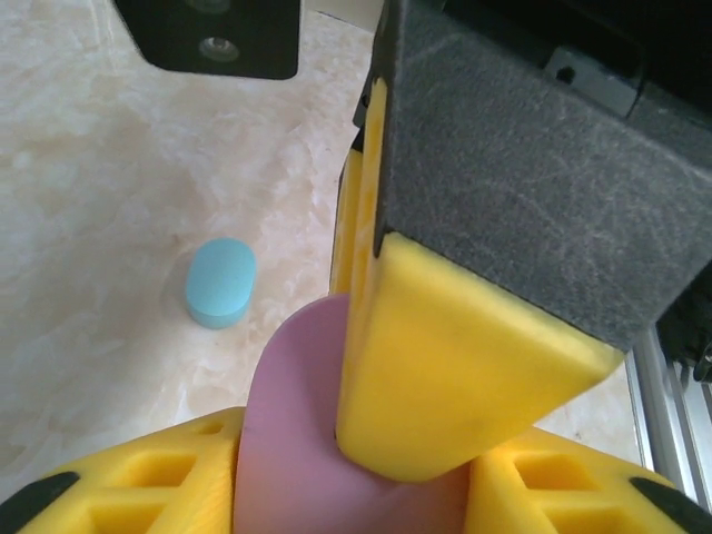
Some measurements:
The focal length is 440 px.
Q1. How far is it from point [475, 463] over to point [135, 284]?
a) 11 inches
b) 47 inches
c) 5 inches
d) 22 inches
A1. a

Q2. I'm wondering how far point [535, 287] is from point [290, 310].
a) 5 inches
b) 10 inches
c) 3 inches
A2. b

Q3. How far is point [135, 284] from me, looking through this camera?
a) 25 inches
b) 11 inches
c) 5 inches
d) 2 inches
A3. b

Q4. What's the z-distance of point [299, 507] from the camera?
a) 1 inch
b) 3 inches
A4. b

